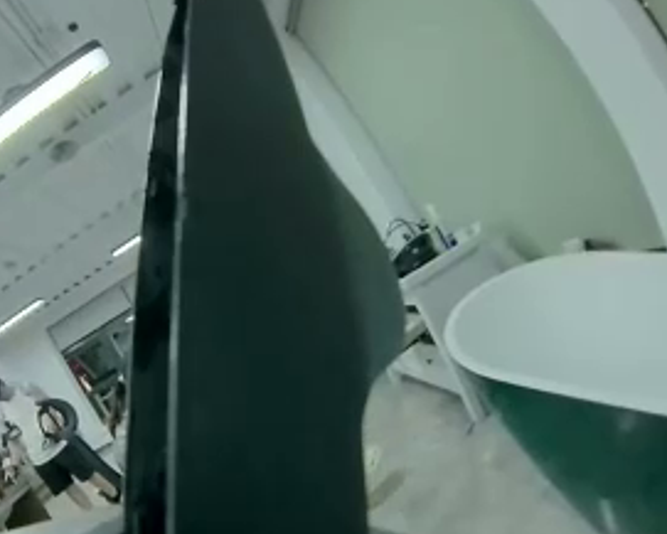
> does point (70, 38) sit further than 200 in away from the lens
no
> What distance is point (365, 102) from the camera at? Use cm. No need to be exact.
239
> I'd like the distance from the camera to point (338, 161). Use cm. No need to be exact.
281
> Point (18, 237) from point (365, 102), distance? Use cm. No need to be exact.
343
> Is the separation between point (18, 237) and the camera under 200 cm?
no
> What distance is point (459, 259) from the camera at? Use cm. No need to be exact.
179
